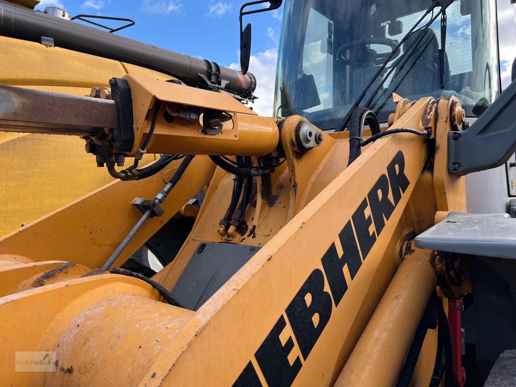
[request] What does the windshield wiper seen at (443, 45) measure across (m)?
[reply] 0.03 m
[request] What would a ruler say the steering wheel is, lengthwise (m)?
[reply] 0.42 m
